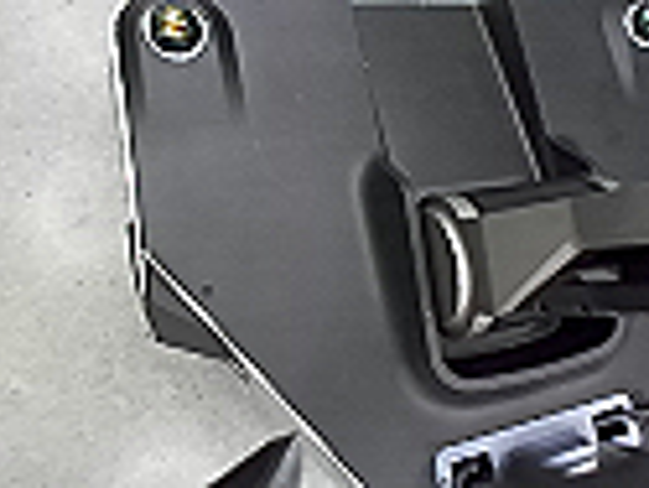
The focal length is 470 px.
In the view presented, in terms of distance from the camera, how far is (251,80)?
0.444 m

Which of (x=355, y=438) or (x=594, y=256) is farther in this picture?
(x=355, y=438)

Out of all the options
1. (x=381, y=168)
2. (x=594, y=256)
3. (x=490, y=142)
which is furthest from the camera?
(x=490, y=142)

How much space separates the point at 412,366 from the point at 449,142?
0.249m

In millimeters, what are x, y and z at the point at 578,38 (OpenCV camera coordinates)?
(299, -242, 529)

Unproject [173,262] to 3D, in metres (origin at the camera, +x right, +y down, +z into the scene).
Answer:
(-0.123, 0.015, 0.402)

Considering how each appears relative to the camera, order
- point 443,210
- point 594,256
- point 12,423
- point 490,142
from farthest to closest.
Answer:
1. point 12,423
2. point 490,142
3. point 443,210
4. point 594,256

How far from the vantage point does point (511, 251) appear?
12.80 inches

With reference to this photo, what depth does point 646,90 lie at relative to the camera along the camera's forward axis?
530 millimetres

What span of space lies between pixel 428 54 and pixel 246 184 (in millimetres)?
277

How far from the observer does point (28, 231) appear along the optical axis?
0.685 meters

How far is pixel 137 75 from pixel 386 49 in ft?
0.868

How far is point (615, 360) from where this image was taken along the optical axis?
46.7 cm

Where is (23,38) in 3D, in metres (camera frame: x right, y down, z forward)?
(-0.415, -0.285, 0.696)

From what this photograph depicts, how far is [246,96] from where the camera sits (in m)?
0.440

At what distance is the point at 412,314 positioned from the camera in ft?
1.323

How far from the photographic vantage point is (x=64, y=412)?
2.240 ft

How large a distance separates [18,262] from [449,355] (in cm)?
58.8

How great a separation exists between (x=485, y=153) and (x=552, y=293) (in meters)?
0.244

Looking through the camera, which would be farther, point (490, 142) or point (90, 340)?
point (90, 340)

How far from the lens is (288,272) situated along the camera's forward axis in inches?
16.19

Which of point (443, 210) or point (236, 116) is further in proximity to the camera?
point (236, 116)

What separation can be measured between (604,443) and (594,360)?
0.260 ft
